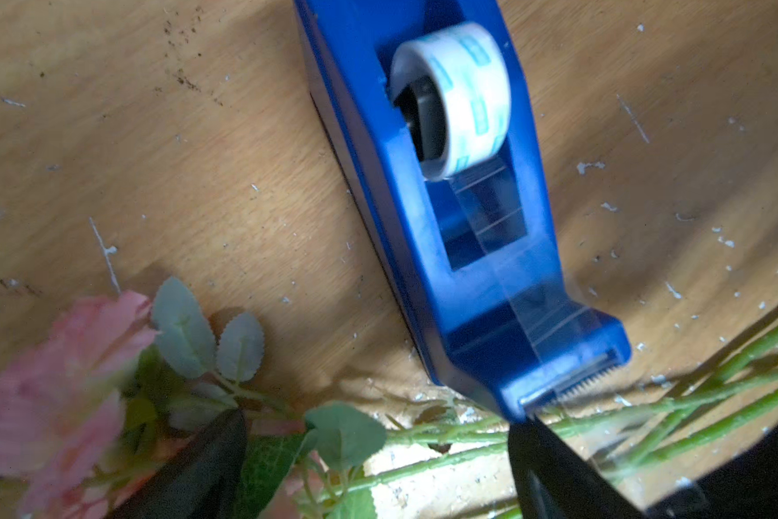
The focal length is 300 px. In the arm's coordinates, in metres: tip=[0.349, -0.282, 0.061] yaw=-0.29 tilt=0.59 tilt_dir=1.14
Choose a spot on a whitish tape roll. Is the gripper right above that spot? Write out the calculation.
Whitish tape roll: pixel (456, 54)
Where the gripper would land: (359, 380)
Offset right in the picture ≈ 0.019 m
Offset up in the picture ≈ 0.096 m
Picture right, in the arm's axes = (cos(yaw), sin(yaw)) = (cos(-0.29), sin(-0.29)) = (0.958, -0.286)
Picture up, in the arm's axes = (-sin(yaw), cos(yaw)) = (0.286, 0.958)
Move = offset right × picture right + offset up × picture up = 0.019 × (0.958, -0.286) + 0.096 × (0.286, 0.958) = (0.046, 0.087) m
New position = tip + move = (0.349, -0.282) + (0.046, 0.087) = (0.395, -0.195) m
Length of the move = √(0.046² + 0.087²) = 0.098 m
Lined up (within 0.02 m)? 0.098 ≥ 0.02, so no
